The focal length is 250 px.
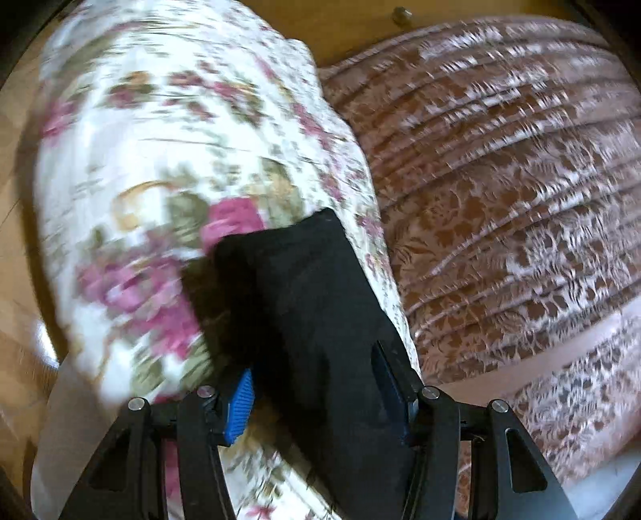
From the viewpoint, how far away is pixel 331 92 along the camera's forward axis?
1.820 feet

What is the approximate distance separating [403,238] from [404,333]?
0.259m

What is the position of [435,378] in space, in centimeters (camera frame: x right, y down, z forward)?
(37.6, 32.4, 67.6)

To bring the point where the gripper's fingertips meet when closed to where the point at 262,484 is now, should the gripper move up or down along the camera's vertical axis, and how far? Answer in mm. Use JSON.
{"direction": "down", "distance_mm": 73}

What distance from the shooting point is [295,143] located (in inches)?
10.16

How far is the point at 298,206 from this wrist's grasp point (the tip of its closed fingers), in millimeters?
121

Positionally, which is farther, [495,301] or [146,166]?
[495,301]

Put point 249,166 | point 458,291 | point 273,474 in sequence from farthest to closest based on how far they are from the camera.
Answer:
point 458,291 → point 249,166 → point 273,474

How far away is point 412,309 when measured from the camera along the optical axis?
666 mm

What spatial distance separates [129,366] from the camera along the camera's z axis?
0.066 m

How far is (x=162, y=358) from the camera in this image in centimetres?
7.8

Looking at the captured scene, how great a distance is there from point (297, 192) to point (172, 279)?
0.517 ft

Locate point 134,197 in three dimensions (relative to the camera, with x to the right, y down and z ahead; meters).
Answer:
(-0.072, -0.031, 0.072)

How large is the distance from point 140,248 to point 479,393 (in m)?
0.816

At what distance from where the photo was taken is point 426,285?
2.031 ft

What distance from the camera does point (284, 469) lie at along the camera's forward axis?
0.107 meters

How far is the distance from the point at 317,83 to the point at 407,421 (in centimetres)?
74.3

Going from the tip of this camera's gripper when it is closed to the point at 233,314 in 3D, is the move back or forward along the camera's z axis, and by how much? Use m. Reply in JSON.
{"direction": "back", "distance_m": 0.020}

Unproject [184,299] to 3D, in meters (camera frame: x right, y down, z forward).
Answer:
(-0.055, 0.009, 0.089)

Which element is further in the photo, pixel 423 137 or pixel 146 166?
pixel 423 137

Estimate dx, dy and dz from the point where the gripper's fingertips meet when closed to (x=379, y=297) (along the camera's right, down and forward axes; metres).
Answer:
(0.103, -0.002, 0.272)

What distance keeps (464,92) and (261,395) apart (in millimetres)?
714

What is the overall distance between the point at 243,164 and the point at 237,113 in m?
0.046

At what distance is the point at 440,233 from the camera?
21.93 inches

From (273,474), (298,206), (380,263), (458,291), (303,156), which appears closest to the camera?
(273,474)

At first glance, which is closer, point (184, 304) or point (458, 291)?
point (184, 304)

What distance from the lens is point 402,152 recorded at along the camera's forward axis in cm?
54.5
